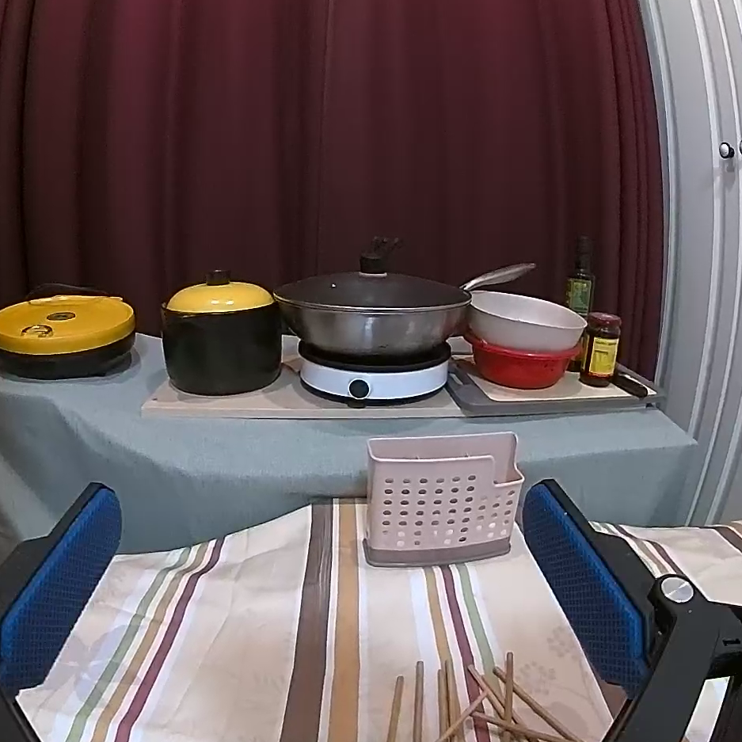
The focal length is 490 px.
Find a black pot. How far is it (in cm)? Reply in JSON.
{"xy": [224, 335], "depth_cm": 77.9}
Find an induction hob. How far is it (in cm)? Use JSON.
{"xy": [374, 378], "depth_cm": 72.3}
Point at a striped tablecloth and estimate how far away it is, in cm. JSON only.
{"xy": [228, 648], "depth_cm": 41.4}
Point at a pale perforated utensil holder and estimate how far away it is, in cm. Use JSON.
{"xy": [442, 501], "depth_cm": 52.8}
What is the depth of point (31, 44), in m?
0.936
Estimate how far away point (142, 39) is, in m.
0.990
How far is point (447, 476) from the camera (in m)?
0.520
